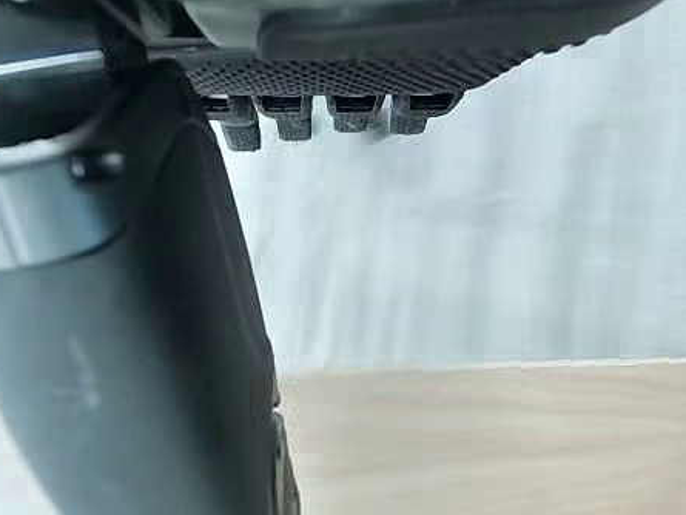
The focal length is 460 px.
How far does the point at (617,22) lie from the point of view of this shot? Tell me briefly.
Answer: Roughly 0.060 meters.
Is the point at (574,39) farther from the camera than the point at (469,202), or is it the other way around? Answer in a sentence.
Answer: The more distant is the point at (469,202).
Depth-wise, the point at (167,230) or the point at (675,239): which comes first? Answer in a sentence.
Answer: I'd say the point at (167,230).
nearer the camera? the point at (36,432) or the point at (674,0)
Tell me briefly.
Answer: The point at (36,432), it seems.
